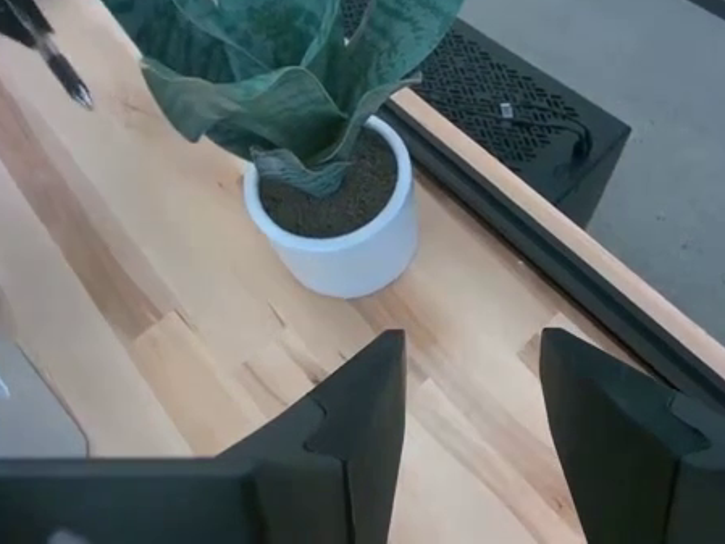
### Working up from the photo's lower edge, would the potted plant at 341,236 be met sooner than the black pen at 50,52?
yes

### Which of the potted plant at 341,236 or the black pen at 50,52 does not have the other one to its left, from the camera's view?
the black pen

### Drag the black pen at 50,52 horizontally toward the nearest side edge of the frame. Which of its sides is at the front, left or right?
left

